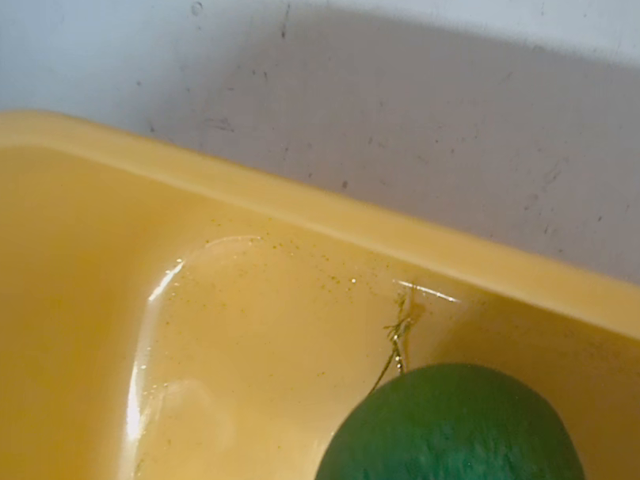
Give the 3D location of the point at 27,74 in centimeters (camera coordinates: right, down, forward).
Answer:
(-9.3, -5.0, 19.2)

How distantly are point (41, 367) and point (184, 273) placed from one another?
0.138 ft

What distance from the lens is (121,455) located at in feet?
0.572

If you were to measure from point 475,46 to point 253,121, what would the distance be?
0.214 ft

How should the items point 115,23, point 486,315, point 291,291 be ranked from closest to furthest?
point 486,315
point 291,291
point 115,23

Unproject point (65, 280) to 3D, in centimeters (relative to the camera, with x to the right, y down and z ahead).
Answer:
(-6.4, 1.0, 14.9)

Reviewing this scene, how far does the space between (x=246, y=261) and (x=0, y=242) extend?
57 mm

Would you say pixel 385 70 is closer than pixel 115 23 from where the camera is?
Yes

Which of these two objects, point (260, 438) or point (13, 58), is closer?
point (260, 438)

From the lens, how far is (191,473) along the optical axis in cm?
16.6

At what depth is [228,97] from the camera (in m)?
0.161

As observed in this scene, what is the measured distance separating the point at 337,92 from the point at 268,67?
0.073ft

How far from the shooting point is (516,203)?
0.131 m

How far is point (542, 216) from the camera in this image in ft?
0.421

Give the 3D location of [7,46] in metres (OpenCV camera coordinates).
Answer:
(-0.100, -0.059, 0.195)

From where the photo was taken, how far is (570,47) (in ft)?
0.410

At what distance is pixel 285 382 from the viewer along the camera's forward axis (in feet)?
0.502

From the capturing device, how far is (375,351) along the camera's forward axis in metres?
0.142

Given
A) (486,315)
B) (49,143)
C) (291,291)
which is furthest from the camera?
(291,291)

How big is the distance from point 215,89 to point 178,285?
0.181 feet

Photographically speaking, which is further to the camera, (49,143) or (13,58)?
(13,58)

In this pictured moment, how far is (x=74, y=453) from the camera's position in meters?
0.168

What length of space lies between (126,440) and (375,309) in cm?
9.0
